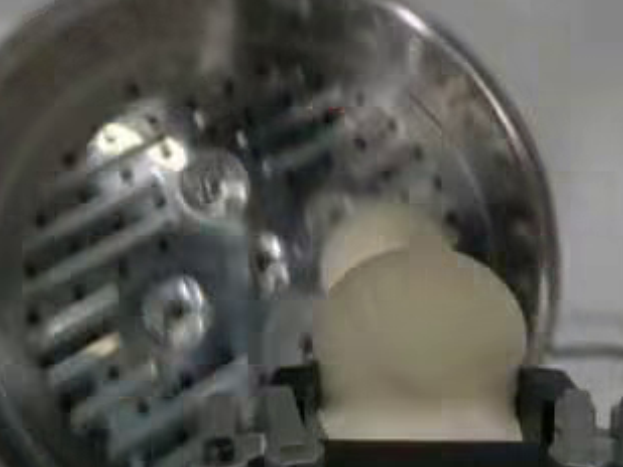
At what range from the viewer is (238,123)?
401 millimetres

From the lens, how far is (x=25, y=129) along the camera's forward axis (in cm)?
37.5

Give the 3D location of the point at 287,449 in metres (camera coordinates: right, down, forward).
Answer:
(-0.005, 0.049, 0.152)

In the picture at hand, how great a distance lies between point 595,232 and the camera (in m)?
0.571

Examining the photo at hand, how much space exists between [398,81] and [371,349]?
0.228 metres

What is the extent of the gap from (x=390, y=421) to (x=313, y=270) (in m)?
0.177

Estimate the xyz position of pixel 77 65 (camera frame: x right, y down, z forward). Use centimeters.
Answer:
(-12.7, -9.3, 37.6)

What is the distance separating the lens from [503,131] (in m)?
0.340

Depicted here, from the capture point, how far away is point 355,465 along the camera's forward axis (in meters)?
0.158

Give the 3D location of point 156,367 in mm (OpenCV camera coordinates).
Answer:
(-81, 71, 363)

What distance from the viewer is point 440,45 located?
13.74 inches

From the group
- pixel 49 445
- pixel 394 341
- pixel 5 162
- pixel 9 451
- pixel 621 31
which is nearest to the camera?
pixel 394 341

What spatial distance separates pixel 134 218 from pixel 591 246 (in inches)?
15.59

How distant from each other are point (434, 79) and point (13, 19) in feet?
1.251

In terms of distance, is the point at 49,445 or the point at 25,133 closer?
the point at 49,445

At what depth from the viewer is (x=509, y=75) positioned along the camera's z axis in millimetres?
601

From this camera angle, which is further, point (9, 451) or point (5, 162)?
point (5, 162)

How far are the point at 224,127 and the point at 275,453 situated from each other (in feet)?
0.905

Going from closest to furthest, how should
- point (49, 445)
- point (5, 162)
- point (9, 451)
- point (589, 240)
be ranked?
point (9, 451), point (49, 445), point (5, 162), point (589, 240)

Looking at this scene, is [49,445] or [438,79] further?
[438,79]

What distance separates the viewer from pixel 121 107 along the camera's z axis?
0.395 metres

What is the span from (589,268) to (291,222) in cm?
31.4

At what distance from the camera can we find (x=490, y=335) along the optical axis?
0.712 ft
